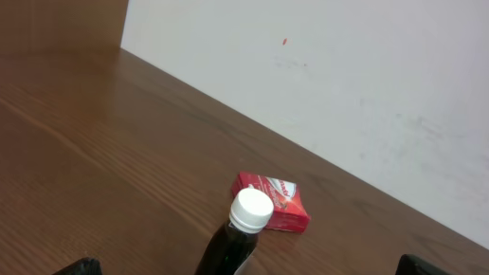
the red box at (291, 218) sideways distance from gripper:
Right by 6.0 cm
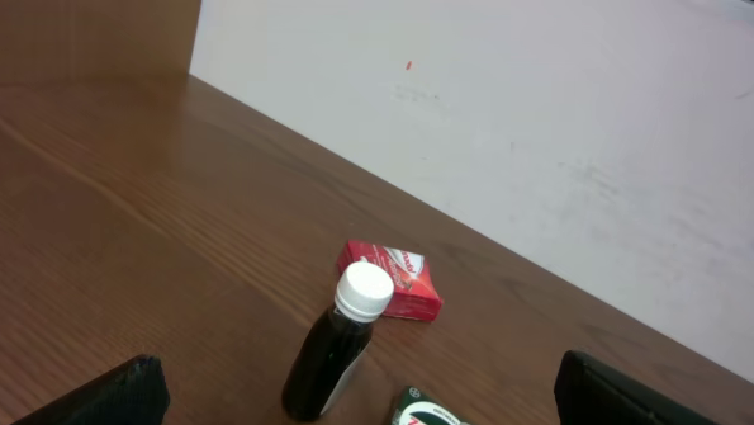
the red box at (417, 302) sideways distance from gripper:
Right by 6.0 cm
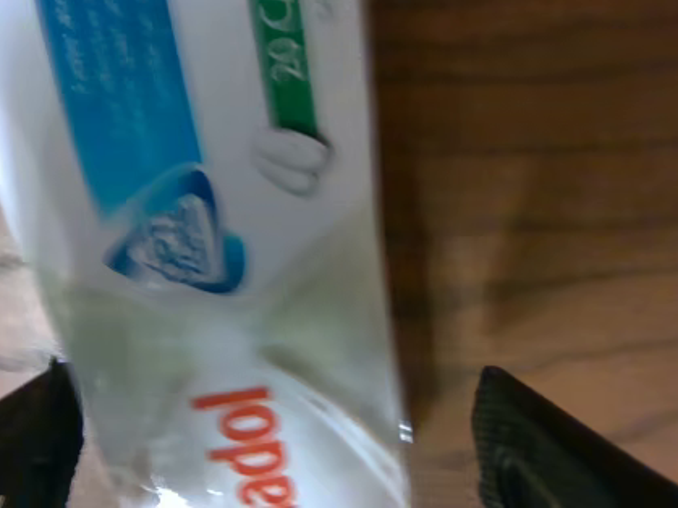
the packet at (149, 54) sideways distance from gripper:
Left by 1.4 cm
